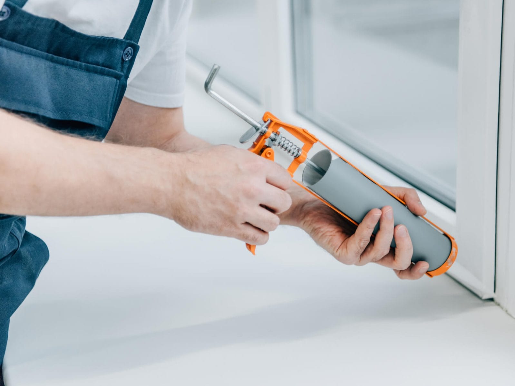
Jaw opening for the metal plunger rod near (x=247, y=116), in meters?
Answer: 0.008 m.
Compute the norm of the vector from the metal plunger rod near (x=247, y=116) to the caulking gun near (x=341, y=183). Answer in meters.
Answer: 0.138 m.
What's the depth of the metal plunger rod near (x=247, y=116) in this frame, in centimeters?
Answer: 110.4 cm.
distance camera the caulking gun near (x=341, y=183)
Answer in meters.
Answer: 1.116 m.
